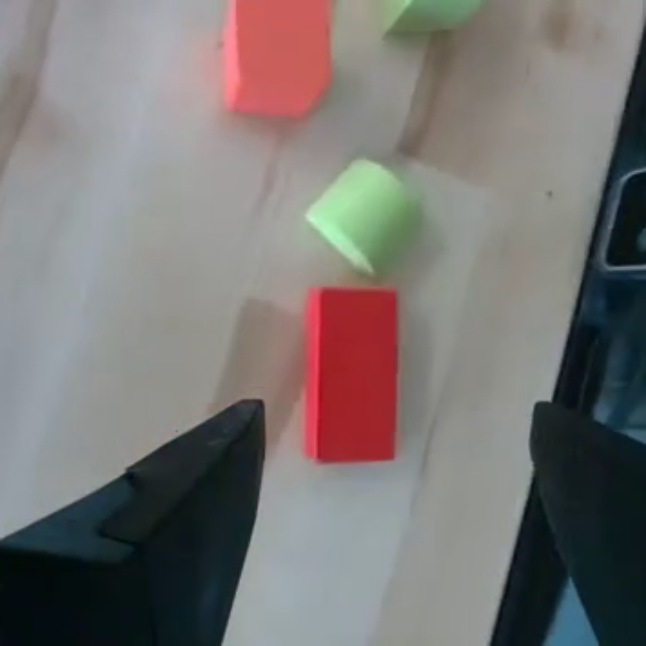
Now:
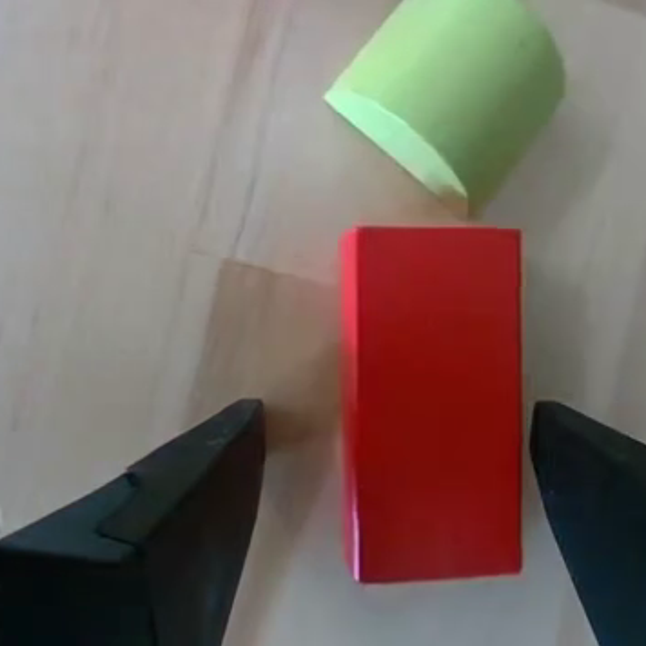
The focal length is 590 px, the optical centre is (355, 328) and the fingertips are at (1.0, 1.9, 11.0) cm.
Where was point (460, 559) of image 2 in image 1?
[364, 453]
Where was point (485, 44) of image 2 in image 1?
[385, 204]
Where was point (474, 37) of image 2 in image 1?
[380, 200]
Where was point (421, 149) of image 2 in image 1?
[353, 250]
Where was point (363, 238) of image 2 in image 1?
[323, 295]
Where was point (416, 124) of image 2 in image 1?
[351, 238]
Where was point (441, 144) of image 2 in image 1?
[363, 250]
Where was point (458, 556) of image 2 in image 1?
[364, 451]
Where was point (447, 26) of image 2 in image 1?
[368, 192]
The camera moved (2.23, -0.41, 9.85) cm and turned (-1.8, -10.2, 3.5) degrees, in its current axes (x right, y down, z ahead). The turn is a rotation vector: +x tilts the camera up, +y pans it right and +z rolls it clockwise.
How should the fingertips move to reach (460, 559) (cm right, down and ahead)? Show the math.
Match in image 1: (364, 453)
Lens distortion: small
With the camera's turn undone = (364, 453) rotated by (1.8, 10.2, -3.5) degrees = (477, 432)
Disparity in y = 432 - 559 = -127 px
Pixels from centre = 432 - 328 = 104 px
Depth = (focal length × move down - pixels from centre × move ahead) / disparity = (590 × (-0.41) - 104 × 9.85) / (-127) = (-241.9 - 1024.4) / (-127) = -1266.3 / (-127) = 10.0 cm
Right of the camera = (x - centre x) × depth / focal length = (460 - 355) × 10.0 / 590 = 1.8 cm
Down from the camera = (y - centre y) × depth / focal length = (559 - 328) × 10.0 / 590 = 3.9 cm
From the fingertips = (right, down, depth) - fingertips = (1.8, 3.9, 10.0) - (1.0, 1.9, 11.0) = (0.8, 2.0, -1.0) cm
Is that point where the fingertips would close? maybe
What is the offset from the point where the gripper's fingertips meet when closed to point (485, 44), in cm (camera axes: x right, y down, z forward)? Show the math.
Match in image 1: (385, 204)
Lens distortion: small
With the camera's turn undone = (385, 204) rotated by (1.8, 10.2, -3.5) degrees = (484, 176)
Disparity in y = 176 - 44 = 132 px
Pixels from centre = 176 - 328 = -152 px
Depth = (focal length × move down - pixels from centre × move ahead) / disparity = (590 × (-0.41) - (-152) × 9.85) / 132 = (-241.9 - (-1497.2)) / 132 = 1255.3 / 132 = 9.5 cm
Right of the camera = (x - centre x) × depth / focal length = (485 - 355) × 9.5 / 590 = 2.1 cm
Down from the camera = (y - centre y) × depth / focal length = (44 - 328) × 9.5 / 590 = -4.6 cm
From the fingertips = (right, down, depth) - fingertips = (2.1, -4.6, 9.5) - (1.0, 1.9, 11.0) = (1.1, -6.5, -1.5) cm
Is that point where the fingertips would close? no
